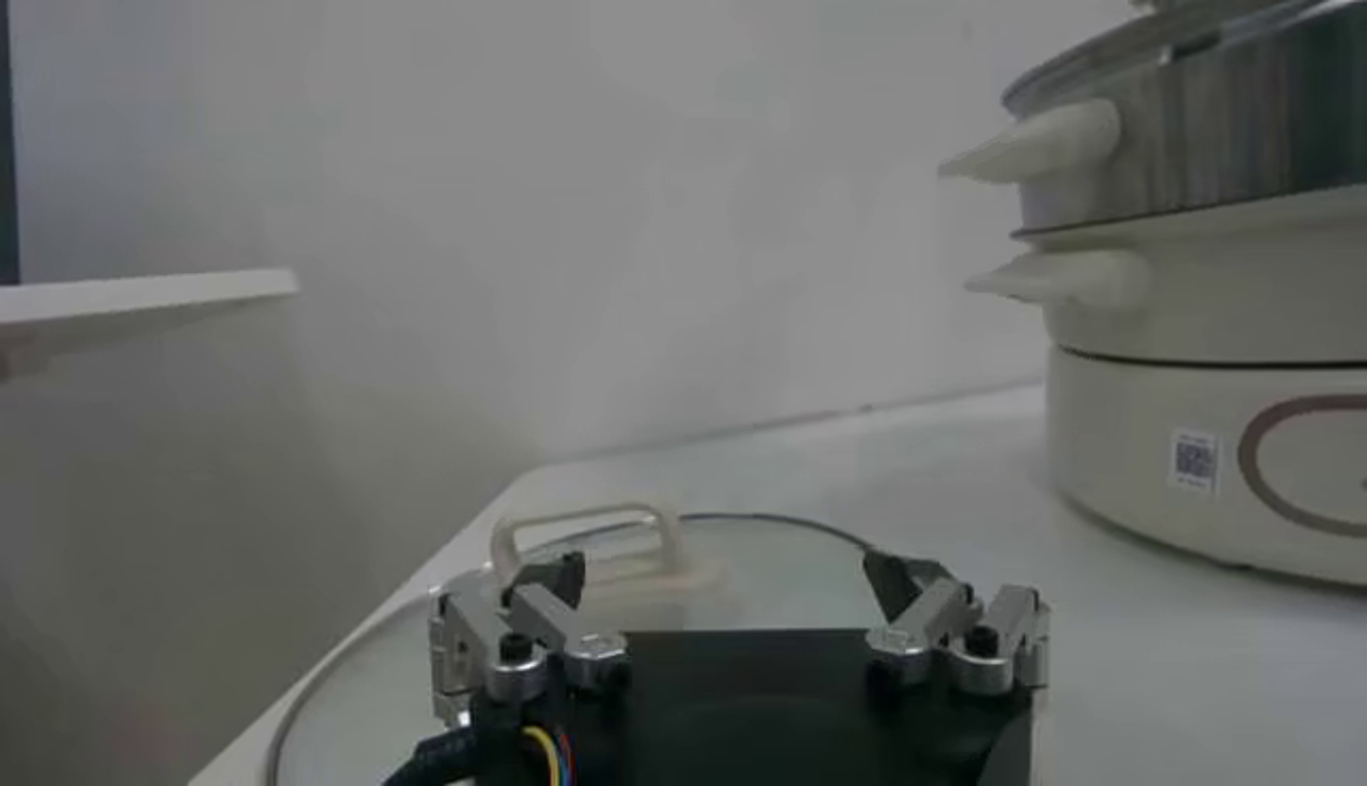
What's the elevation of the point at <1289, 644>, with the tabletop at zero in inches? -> About 0.0 in
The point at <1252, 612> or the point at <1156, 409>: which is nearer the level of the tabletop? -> The point at <1252, 612>
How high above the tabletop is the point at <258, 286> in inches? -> About 8.2 in
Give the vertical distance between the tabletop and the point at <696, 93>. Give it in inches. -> About 12.5 in
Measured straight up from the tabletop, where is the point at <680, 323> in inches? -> About 4.6 in
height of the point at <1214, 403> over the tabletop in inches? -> About 2.9 in
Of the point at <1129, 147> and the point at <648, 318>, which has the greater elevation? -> The point at <1129, 147>
